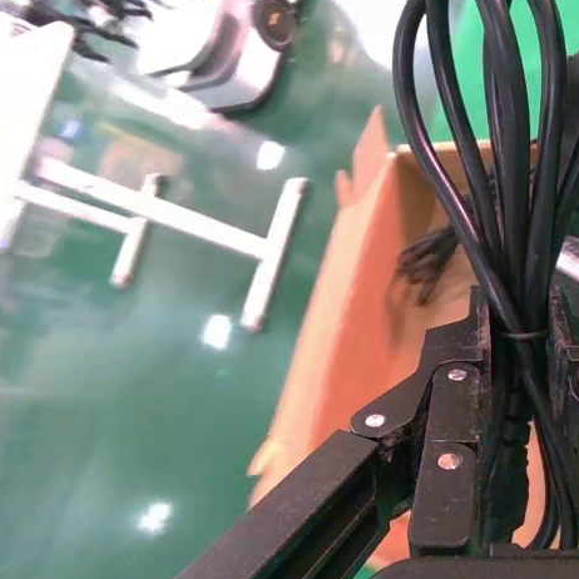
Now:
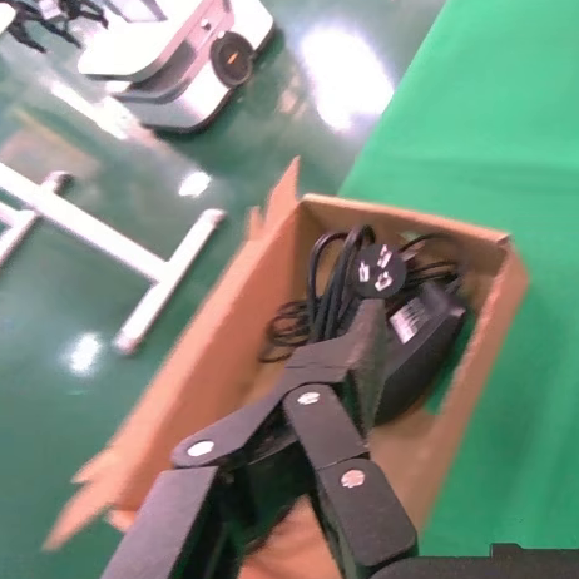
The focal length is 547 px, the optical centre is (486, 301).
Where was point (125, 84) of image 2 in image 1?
[185, 74]
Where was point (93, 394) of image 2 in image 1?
[235, 371]
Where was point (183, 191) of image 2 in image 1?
[262, 166]
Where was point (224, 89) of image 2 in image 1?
[275, 54]
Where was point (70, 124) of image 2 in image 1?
[149, 126]
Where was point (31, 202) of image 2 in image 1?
[137, 209]
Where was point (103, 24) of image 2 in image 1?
[148, 17]
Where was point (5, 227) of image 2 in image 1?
[124, 235]
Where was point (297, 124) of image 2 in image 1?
[351, 72]
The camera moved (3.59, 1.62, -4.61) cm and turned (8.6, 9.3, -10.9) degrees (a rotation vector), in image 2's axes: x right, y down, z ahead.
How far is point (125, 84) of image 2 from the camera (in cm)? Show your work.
In image 1: (185, 74)
Lens distortion: small
With the camera's turn undone = (185, 74) rotated by (-8.6, -9.3, 10.9) degrees = (126, 85)
Disparity in x = 126 − 125 = 1 px, too small to triangulate
Depth by eye ≈ 173.3 cm
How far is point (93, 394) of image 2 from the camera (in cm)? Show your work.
In image 1: (235, 371)
Lens distortion: small
With the camera's turn undone = (235, 371) rotated by (-8.6, -9.3, 10.9) degrees = (91, 403)
Disparity in y = 403 − 394 = 9 px, too small to triangulate
Depth by eye ≈ 141.3 cm
